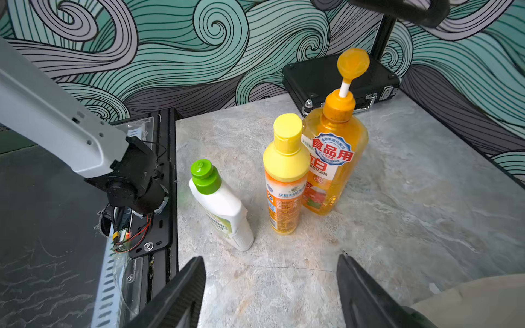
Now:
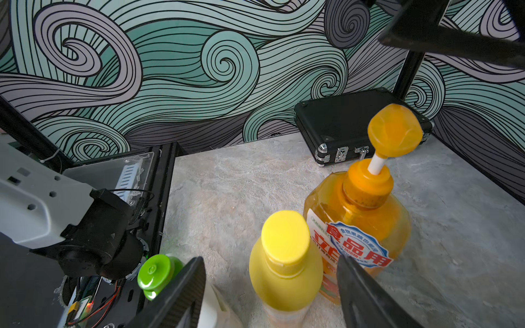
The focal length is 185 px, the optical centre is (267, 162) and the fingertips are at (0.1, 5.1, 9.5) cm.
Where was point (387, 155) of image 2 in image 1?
[349, 78]
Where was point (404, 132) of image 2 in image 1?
[358, 62]
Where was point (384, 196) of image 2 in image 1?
[349, 112]
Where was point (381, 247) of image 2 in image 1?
[346, 143]
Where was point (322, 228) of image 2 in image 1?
[309, 145]
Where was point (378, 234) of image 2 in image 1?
[345, 138]
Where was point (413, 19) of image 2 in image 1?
out of view
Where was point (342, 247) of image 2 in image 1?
[323, 154]
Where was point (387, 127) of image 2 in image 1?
[348, 60]
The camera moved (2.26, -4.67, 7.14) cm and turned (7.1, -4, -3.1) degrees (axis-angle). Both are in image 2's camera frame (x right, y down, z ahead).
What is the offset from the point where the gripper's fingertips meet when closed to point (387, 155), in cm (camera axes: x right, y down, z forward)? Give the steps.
In image 1: (349, 78)
Lens distortion: small, but non-square pixels can throw off triangulation
Estimated depth ≈ 12.0 cm
Right of the camera = (x − centre x) × depth ÷ focal length = (387 − 267) × 12.0 ÷ 185 = 7.8 cm
Down from the camera = (y − centre y) × depth ÷ focal length = (155 − 162) × 12.0 ÷ 185 = -0.5 cm
Offset = (right, down, depth) − fingertips = (7.8, -0.5, 12.0) − (0.1, 5.1, 9.5) = (7.7, -5.6, 2.5) cm
Between the fingers? no
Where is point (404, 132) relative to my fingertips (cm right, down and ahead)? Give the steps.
In image 1: (358, 62)
Lens distortion: small, but non-square pixels can throw off triangulation
Estimated depth ≈ 11.4 cm
Right of the camera ≈ 8.5 cm
Down from the camera ≈ -1.7 cm
Offset = (right, down, depth) − fingertips = (8.5, -1.7, 11.4) − (0.1, 5.1, 9.5) = (8.4, -6.8, 1.9) cm
Between the fingers? no
